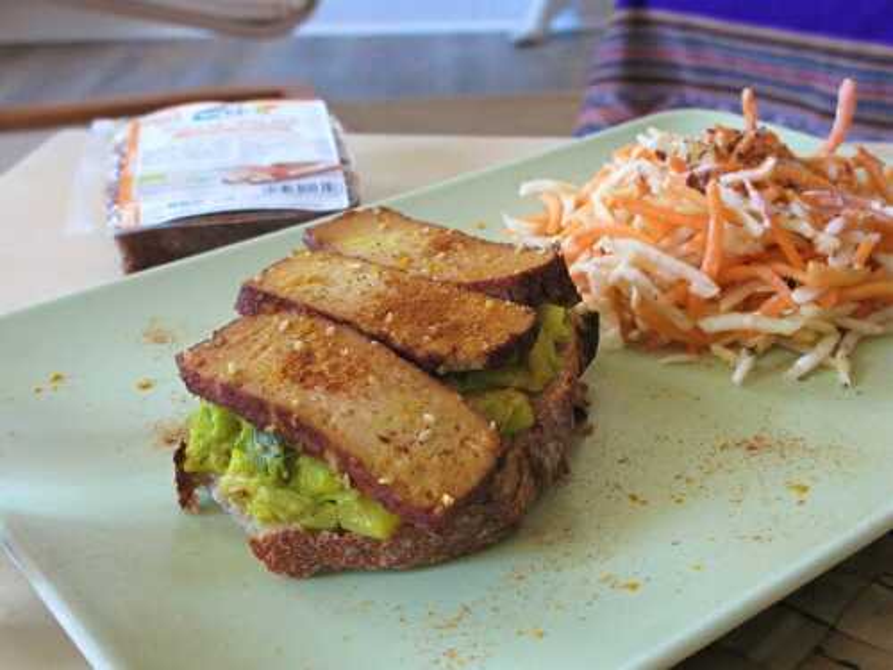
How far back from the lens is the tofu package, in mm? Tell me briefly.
659 mm or so.
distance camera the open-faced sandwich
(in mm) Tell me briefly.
446 mm.
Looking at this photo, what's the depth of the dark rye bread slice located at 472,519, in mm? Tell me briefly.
436 mm or so.
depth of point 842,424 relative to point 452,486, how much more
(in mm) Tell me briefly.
Something like 76 mm.
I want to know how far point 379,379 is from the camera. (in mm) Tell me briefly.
It's about 451 mm away.
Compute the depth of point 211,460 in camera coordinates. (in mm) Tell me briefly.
Around 460 mm.
